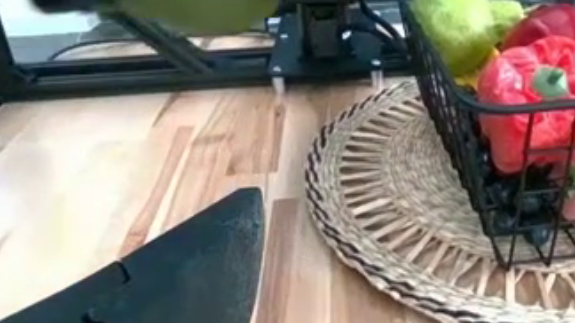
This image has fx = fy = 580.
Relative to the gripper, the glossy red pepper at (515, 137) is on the right.
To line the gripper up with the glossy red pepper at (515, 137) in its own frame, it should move 0.07 m right and 0.07 m down.
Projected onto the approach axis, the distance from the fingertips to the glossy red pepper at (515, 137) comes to 0.19 m.
